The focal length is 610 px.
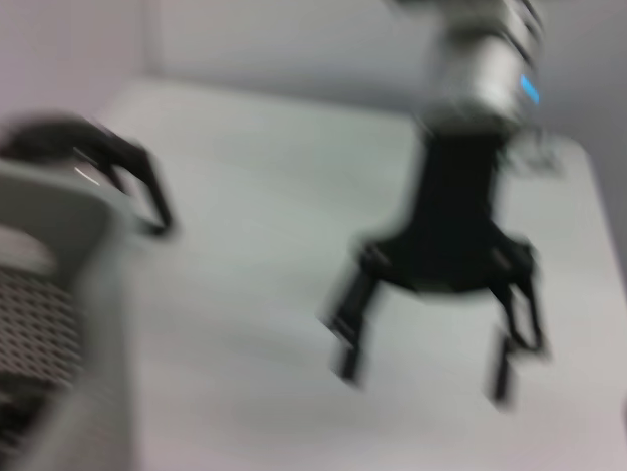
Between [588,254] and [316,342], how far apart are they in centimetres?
29.1

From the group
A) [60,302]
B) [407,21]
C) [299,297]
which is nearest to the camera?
[60,302]

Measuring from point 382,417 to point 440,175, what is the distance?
0.183 meters

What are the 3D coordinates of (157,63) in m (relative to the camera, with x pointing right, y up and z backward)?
(-0.216, 0.237, -0.849)

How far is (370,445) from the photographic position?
40.5 centimetres

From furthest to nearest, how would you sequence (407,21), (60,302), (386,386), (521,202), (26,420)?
(407,21) → (521,202) → (386,386) → (26,420) → (60,302)

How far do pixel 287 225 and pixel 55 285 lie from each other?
0.924 feet

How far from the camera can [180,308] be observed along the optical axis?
494mm

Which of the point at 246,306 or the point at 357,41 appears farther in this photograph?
the point at 357,41

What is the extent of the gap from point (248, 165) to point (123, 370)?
0.403 metres

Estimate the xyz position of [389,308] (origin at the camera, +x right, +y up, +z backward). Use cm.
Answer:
(6.4, -6.1, -51.0)

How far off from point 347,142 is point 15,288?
1.516ft

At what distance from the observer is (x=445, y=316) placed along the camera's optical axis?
1.670 ft

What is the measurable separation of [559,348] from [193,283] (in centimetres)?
30.2

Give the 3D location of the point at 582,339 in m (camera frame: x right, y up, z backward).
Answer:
(0.216, -0.084, -0.499)

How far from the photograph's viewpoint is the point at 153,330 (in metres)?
0.474

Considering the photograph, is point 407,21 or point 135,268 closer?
point 135,268

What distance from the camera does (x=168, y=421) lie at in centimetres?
41.0

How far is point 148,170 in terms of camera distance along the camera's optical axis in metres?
0.487

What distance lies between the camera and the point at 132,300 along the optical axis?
499 millimetres

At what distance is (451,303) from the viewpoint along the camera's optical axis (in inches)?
20.53

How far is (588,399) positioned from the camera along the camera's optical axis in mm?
449
